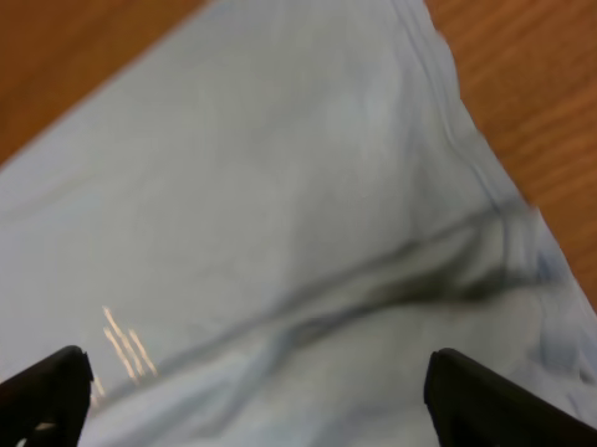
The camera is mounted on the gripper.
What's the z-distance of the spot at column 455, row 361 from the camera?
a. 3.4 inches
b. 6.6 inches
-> a. 3.4 inches
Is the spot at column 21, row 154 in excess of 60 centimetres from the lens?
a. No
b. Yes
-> a. No
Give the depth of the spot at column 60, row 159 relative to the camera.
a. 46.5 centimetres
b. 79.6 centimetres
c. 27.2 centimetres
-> c. 27.2 centimetres
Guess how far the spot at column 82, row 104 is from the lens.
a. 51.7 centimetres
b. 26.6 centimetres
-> b. 26.6 centimetres
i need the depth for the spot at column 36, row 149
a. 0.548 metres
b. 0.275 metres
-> b. 0.275 metres
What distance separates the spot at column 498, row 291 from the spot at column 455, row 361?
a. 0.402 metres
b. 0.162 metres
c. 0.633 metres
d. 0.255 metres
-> b. 0.162 metres
